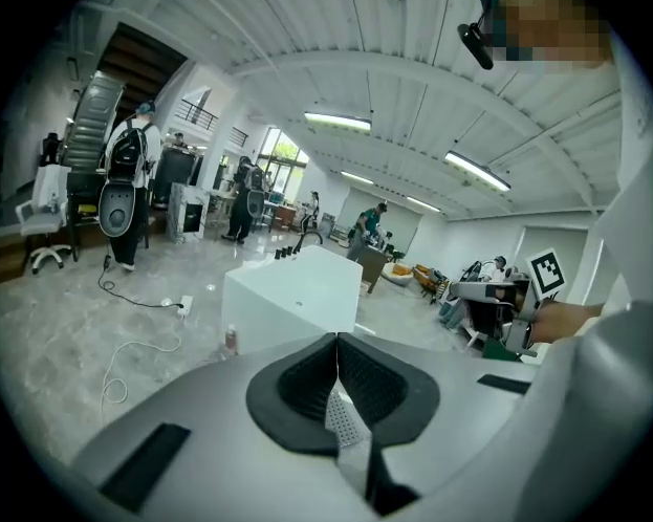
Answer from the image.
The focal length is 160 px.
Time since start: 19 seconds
Input: Depth reading at the spot at pixel column 428, row 170? A rough figure will do. Reply in plain English.
Output: Around 10 feet.
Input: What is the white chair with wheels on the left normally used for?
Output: It is normally used for sitting on, such as while working at a desk.
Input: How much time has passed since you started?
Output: 19 seconds
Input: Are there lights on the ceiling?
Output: Yes, there are.
Input: Tell me which of the spot at pixel column 440, row 137 and the spot at pixel column 413, row 229 is more distant from the lens. Reply in plain English.
Output: It's the spot at pixel column 413, row 229.
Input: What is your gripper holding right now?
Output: My gripper doesn't appear to be holding anything.
Input: Could you estimate how far the spot @ column 294, row 299 is from the camera? A rough figure will do. Reply in plain English.
Output: About 3 feet.
